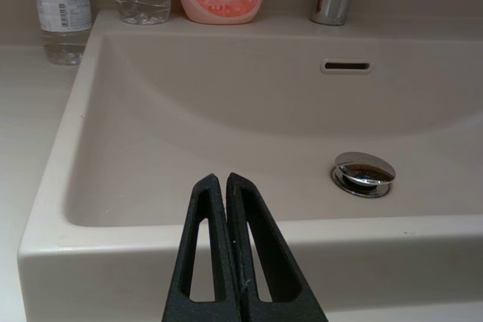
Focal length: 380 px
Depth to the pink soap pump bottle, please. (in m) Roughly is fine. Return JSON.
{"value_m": 0.44}
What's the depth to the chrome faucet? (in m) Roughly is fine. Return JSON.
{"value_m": 0.48}
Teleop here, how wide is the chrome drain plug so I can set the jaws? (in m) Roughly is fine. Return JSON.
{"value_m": 0.06}
